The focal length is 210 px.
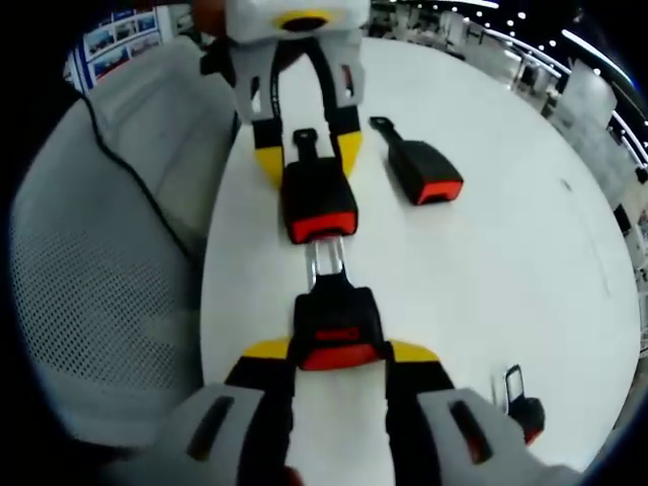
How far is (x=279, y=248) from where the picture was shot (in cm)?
15.9

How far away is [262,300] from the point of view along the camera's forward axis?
141 mm

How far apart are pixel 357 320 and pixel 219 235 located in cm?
13.2

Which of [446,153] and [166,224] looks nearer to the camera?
[166,224]

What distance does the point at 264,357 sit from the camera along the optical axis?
0.267 ft

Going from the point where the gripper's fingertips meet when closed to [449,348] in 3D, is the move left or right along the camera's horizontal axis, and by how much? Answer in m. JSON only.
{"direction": "right", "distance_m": 0.079}

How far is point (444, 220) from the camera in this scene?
17.2cm

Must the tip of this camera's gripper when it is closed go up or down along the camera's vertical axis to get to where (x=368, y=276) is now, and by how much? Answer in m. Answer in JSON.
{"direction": "up", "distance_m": 0.042}

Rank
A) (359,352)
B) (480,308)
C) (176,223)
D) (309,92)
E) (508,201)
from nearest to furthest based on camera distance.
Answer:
1. (359,352)
2. (480,308)
3. (176,223)
4. (508,201)
5. (309,92)

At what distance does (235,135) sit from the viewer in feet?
0.820

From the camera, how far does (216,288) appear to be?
144 mm

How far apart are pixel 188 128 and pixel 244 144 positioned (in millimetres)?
76

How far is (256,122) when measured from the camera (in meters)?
0.129

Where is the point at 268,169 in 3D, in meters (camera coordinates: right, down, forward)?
(-0.049, -0.062, 0.155)

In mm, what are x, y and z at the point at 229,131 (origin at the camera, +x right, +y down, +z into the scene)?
(-147, -169, 250)

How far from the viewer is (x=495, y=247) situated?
15.9cm

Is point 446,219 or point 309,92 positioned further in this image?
point 309,92

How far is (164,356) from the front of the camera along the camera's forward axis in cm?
10.7

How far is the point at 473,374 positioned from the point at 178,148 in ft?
1.085

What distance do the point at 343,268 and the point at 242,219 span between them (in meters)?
0.098

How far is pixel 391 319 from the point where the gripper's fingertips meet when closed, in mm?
40

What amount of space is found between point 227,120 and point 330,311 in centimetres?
29.6

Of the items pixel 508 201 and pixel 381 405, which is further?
pixel 508 201

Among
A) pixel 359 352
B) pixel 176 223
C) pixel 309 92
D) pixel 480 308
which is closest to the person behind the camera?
pixel 359 352

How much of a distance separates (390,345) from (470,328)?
0.080 meters

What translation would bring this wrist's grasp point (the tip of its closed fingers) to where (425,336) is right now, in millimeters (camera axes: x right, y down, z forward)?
(61, -1, 3)

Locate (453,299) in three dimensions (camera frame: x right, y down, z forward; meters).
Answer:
(0.091, 0.038, 0.139)
